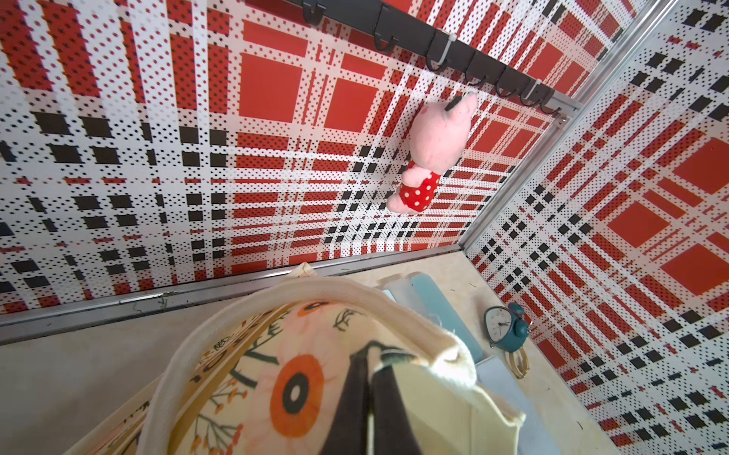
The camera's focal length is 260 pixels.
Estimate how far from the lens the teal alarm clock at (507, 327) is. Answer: About 58.5 centimeters.
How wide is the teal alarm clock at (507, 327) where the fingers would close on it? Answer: About 9.3 centimeters.
